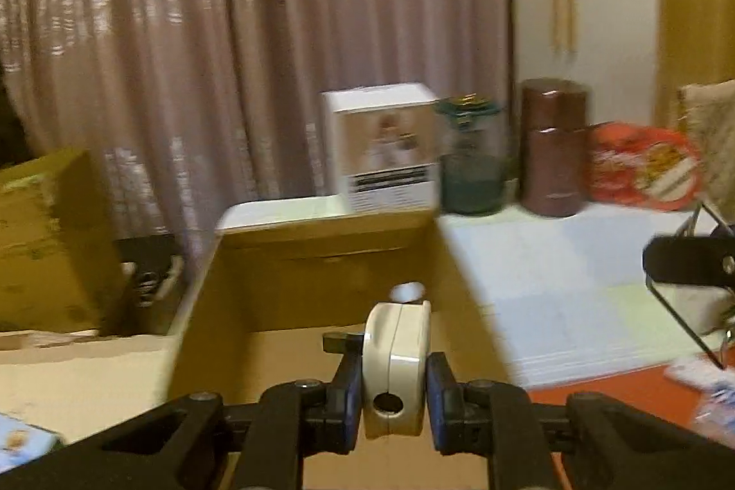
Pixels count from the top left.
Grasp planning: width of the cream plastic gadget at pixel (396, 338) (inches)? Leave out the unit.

0.7

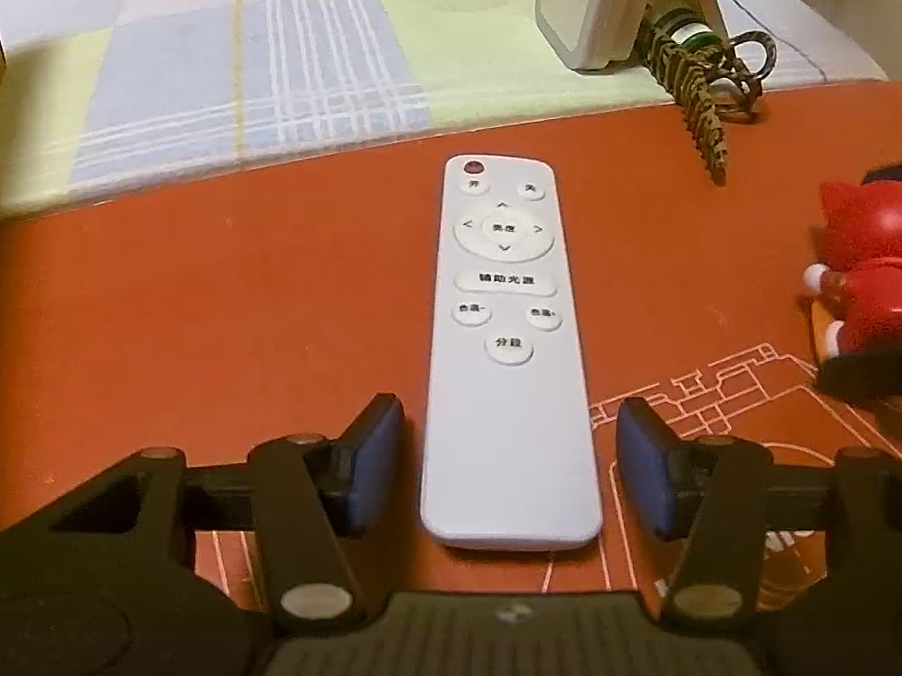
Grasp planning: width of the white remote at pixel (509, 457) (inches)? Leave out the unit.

1.5

